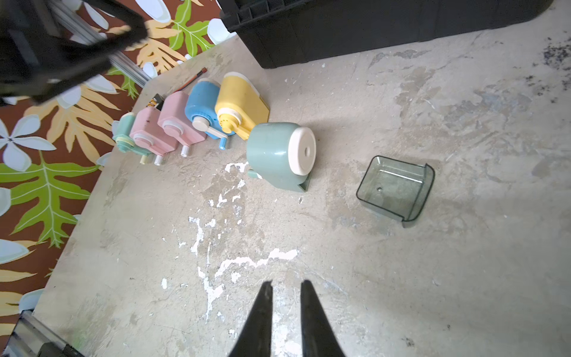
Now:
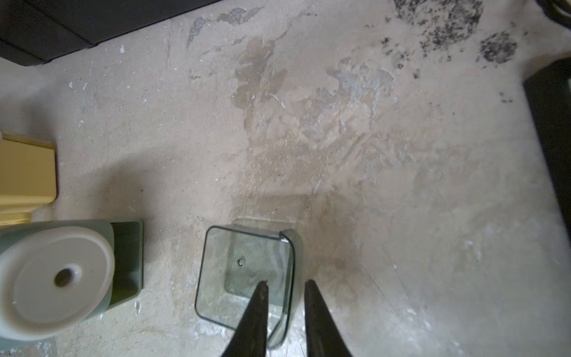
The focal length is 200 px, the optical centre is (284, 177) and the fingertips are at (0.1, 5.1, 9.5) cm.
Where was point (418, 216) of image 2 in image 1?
[534, 189]
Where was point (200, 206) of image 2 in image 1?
[357, 154]
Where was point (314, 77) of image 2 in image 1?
[462, 93]
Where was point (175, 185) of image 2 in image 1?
[341, 140]
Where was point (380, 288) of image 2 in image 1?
[489, 227]
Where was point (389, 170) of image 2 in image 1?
[514, 156]
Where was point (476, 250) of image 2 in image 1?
out of view
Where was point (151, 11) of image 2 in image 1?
[350, 47]
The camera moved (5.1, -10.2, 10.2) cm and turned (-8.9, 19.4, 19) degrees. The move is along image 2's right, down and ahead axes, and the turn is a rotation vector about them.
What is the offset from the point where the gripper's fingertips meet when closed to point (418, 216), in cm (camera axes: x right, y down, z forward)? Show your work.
In image 1: (534, 189)
Lens distortion: small
With the camera's turn undone = (534, 189) rotated by (8.9, -19.4, -19) degrees = (402, 106)
Shift in y = 106 - 216 = -110 px
Pixels from centre = 106 - 177 = -71 px
Depth = (focal length · move down - pixels from centre · move ahead) / shift = (200 · (-10.2) - (-71) · 10.2) / (-110) = (-2040 - (-724.2)) / (-110) = -1315.8 / (-110) = 12.0 cm
Right of the camera ≈ 8.1 cm
Down from the camera ≈ 2.2 cm
Offset = (right, down, depth) - fingertips = (8.1, 2.2, 12.0) - (0.1, 5.1, 9.5) = (8.0, -2.9, 2.5) cm
Between the fingers? no
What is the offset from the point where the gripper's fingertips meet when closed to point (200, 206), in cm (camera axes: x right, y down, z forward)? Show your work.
In image 1: (357, 154)
Lens distortion: small
With the camera's turn undone = (357, 154) rotated by (8.9, -19.4, -19) degrees = (272, 113)
Shift in y = 113 - 206 = -93 px
Pixels from centre = 113 - 177 = -64 px
Depth = (focal length · move down - pixels from centre · move ahead) / shift = (200 · (-10.2) - (-64) · 10.2) / (-93) = (-2040 - (-652.8)) / (-93) = -1387.2 / (-93) = 14.9 cm
Right of the camera ≈ -6.2 cm
Down from the camera ≈ 2.0 cm
Offset = (right, down, depth) - fingertips = (-6.2, 2.0, 14.9) - (0.1, 5.1, 9.5) = (-6.3, -3.1, 5.4) cm
Between the fingers? no
